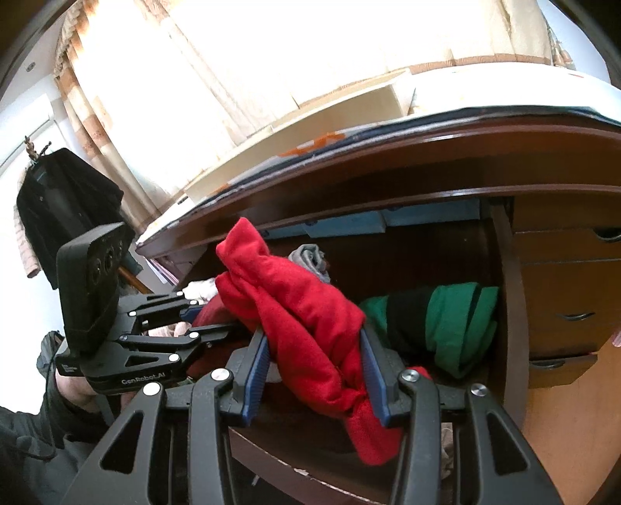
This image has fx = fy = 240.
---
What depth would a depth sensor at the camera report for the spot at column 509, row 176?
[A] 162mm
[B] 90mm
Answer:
[B] 90mm
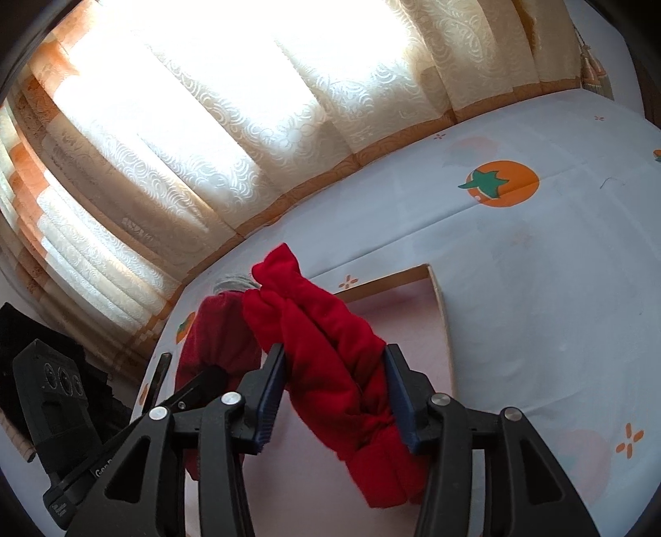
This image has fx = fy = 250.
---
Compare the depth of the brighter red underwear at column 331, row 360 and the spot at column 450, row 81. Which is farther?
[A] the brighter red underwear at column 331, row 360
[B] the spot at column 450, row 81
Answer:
[B] the spot at column 450, row 81
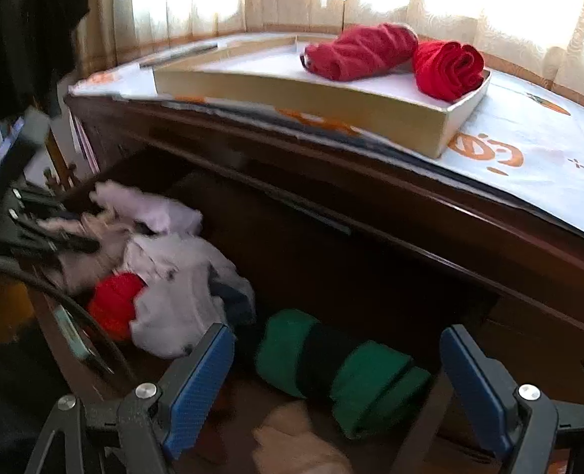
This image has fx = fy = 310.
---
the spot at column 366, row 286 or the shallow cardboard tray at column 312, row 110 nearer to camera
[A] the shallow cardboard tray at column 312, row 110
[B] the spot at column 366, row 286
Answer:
[A] the shallow cardboard tray at column 312, row 110
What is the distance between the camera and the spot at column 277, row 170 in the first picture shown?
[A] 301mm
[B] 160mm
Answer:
[B] 160mm
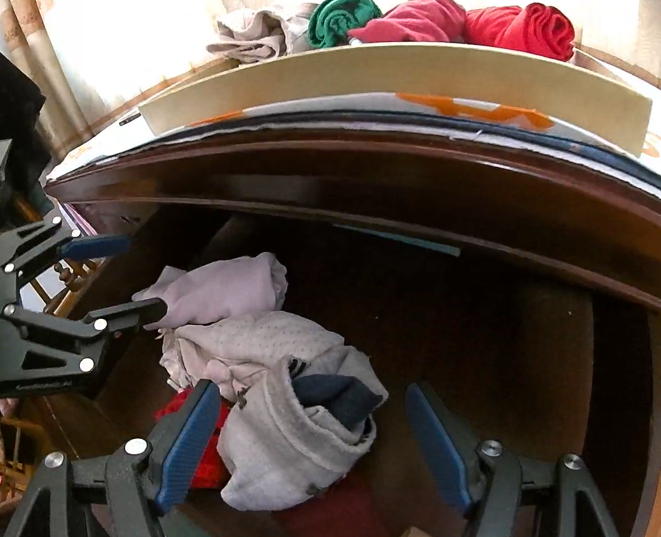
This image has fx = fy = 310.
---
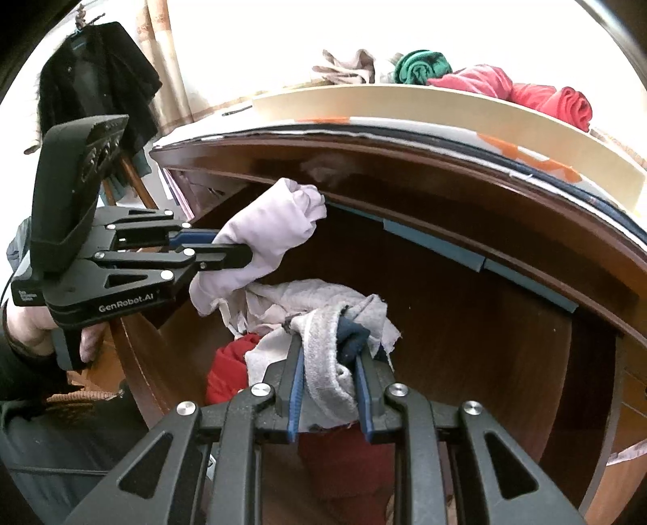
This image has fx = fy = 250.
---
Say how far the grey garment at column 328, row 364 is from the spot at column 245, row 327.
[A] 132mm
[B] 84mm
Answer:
[A] 132mm
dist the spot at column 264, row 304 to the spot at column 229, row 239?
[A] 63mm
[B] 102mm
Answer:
[A] 63mm
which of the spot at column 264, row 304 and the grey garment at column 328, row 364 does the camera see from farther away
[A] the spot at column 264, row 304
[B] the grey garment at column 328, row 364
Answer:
[A] the spot at column 264, row 304
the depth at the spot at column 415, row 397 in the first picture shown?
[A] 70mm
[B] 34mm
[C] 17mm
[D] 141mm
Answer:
[A] 70mm
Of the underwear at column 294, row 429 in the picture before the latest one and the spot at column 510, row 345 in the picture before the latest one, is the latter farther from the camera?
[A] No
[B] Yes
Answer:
[B] Yes
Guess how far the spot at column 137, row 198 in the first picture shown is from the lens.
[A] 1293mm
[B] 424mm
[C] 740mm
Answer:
[A] 1293mm
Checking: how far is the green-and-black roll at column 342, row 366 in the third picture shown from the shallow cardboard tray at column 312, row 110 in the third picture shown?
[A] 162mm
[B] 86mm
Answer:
[A] 162mm
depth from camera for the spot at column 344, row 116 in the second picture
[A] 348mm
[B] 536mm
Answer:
[A] 348mm
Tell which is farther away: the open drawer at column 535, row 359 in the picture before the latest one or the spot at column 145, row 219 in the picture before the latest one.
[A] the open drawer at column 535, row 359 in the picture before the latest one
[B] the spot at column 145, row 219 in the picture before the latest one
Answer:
[B] the spot at column 145, row 219 in the picture before the latest one
